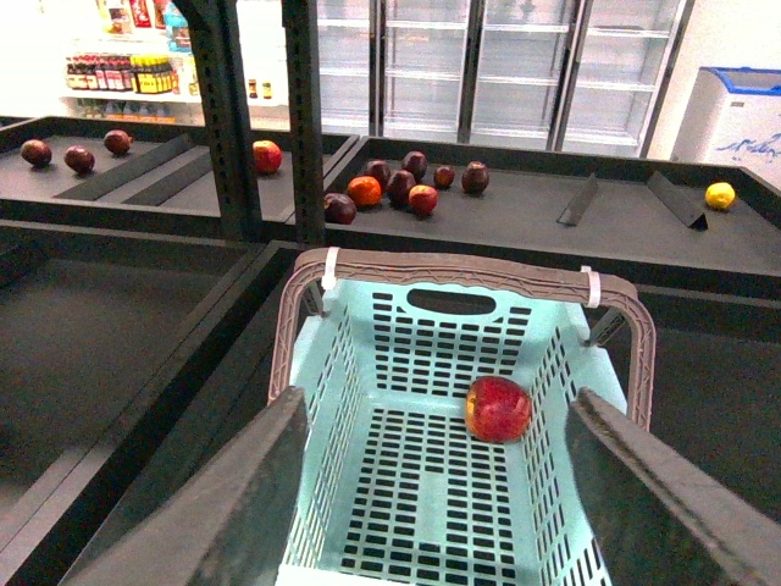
open gripper how much for the apple? Roughly is fine.
about 3 inches

What distance is the apple from the camera at? Roughly is fine.
about 22 inches

